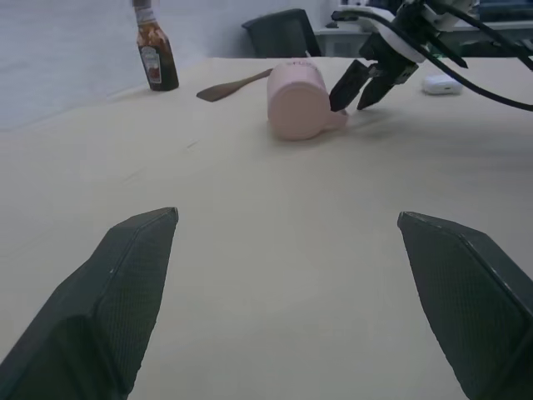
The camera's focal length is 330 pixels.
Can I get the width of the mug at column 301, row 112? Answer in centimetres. 7.2
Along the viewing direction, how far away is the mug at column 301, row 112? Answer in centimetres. 39.6
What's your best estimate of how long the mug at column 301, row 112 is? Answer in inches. 4.0
